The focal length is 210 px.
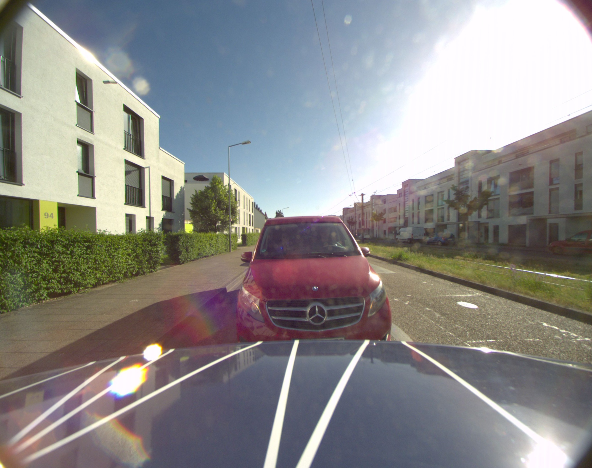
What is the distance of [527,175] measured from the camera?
23.9 meters

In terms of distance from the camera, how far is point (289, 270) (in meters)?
2.79

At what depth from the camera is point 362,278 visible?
8.65 ft

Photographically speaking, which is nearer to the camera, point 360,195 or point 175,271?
point 175,271

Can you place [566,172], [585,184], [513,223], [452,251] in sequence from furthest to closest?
[513,223] → [566,172] → [585,184] → [452,251]

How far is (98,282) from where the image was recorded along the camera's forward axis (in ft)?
18.2

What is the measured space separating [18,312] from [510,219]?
36.8 m

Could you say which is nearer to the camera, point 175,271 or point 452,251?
point 175,271

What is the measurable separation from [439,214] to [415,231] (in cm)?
981

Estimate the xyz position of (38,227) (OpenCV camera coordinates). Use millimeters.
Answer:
(-8966, -320, 7191)

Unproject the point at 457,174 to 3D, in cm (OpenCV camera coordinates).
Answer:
(2475, -953, 3213)

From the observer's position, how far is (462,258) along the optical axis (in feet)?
41.2

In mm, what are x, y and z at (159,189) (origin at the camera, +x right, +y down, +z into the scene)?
(-8989, -3083, 13575)

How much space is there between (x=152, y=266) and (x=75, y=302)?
2819mm

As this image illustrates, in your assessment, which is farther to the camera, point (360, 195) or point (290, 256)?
point (360, 195)

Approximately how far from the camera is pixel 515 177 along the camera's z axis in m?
24.5

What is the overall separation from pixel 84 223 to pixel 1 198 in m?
3.01

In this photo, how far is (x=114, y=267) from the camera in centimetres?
596

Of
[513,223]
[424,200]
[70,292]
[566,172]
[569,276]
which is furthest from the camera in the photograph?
[424,200]

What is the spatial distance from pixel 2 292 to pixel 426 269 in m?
10.7

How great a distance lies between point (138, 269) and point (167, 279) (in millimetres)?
960

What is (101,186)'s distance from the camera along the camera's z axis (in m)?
9.46

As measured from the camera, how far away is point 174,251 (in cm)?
939
